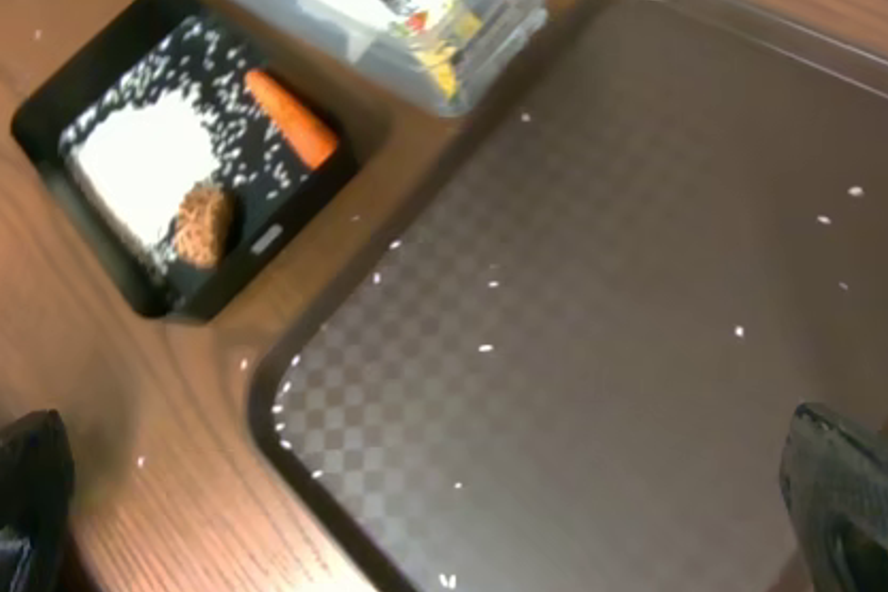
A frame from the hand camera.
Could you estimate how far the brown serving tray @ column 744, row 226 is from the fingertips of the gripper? 34.7 cm
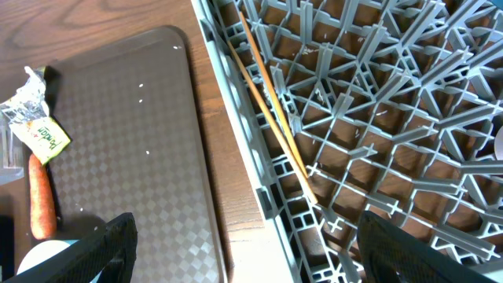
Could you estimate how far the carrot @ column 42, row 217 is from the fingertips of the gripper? 41.8 cm
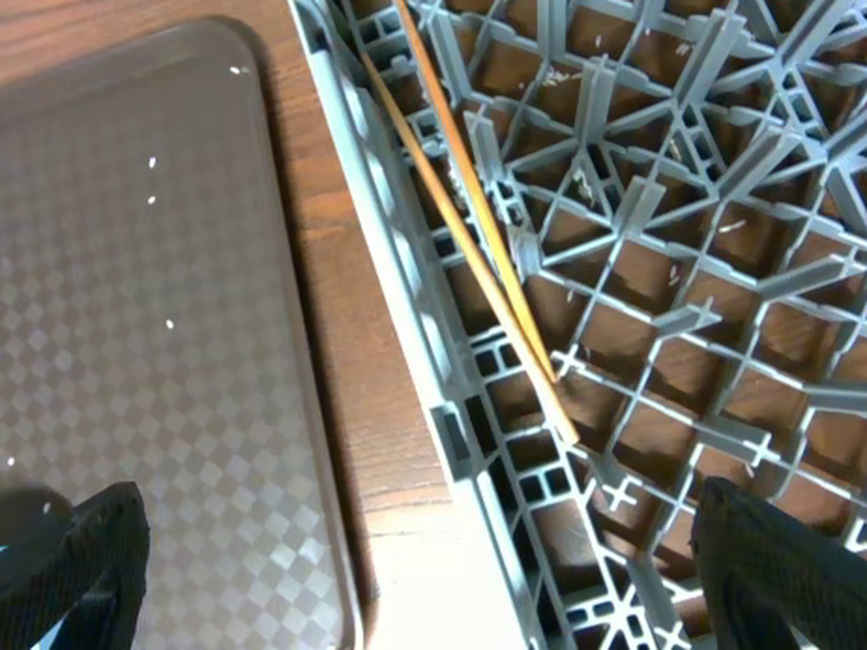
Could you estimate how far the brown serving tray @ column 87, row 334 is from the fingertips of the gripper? 35.7 cm
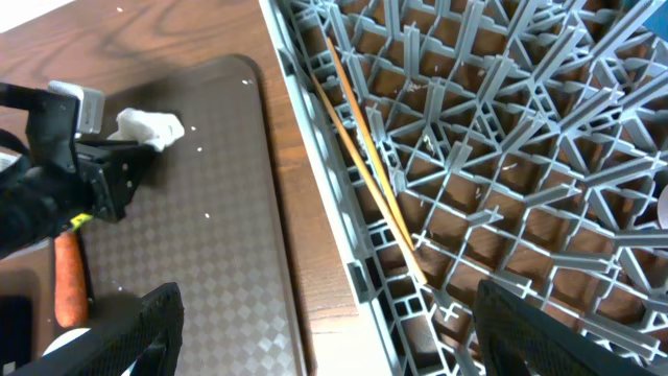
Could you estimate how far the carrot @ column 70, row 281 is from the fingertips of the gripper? 43.0 cm
